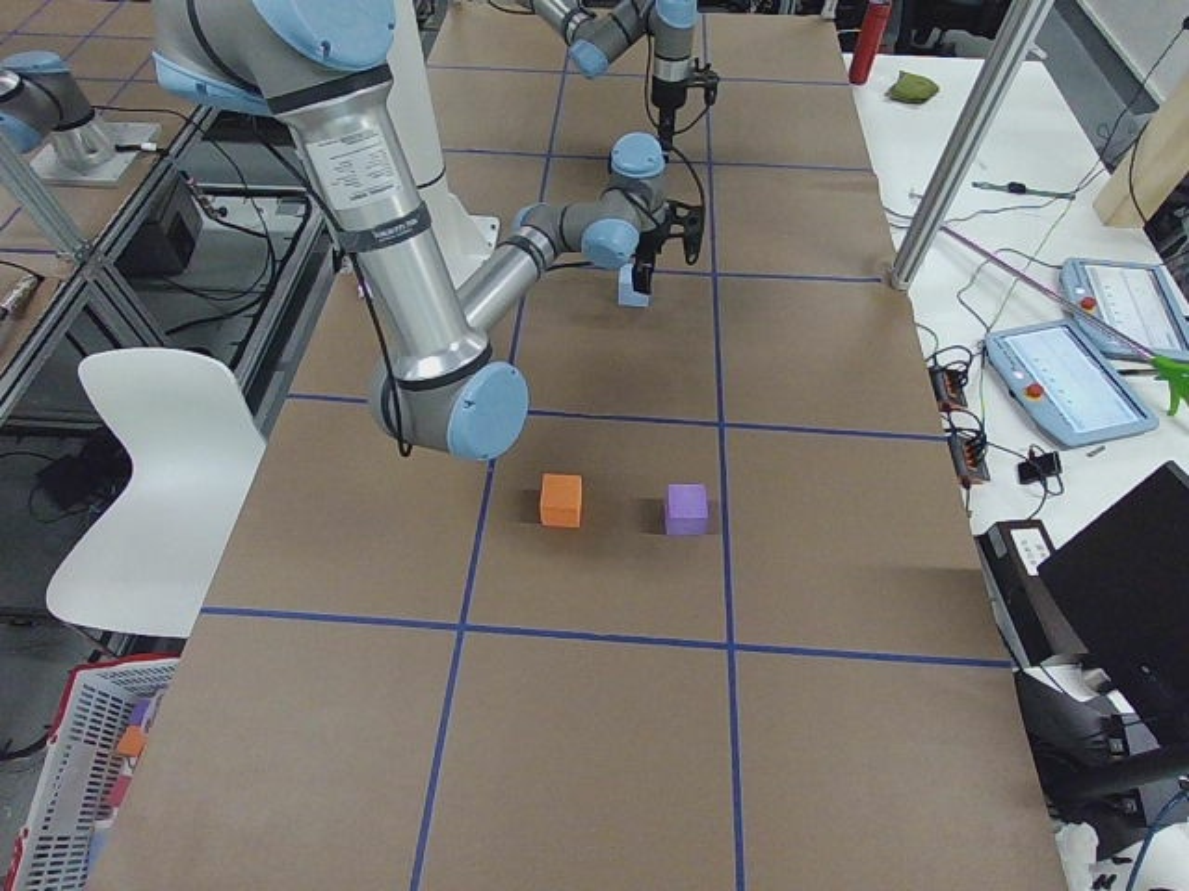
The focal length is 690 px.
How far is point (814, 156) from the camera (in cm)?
171.1
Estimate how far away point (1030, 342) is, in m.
1.47
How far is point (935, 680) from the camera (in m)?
0.98
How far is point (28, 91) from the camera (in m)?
1.49
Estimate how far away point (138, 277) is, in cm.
245.9
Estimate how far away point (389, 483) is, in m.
1.16
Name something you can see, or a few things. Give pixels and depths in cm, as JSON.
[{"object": "aluminium frame post", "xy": [1017, 43], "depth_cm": 102.0}, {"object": "black laptop", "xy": [1123, 581], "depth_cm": 86.2}, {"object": "red bottle", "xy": [870, 39], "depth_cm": 198.7}, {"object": "white plastic basket", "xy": [67, 813], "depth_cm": 149.0}, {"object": "reacher grabber stick", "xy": [1175, 366], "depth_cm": 134.7}]
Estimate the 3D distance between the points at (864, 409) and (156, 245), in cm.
240.2
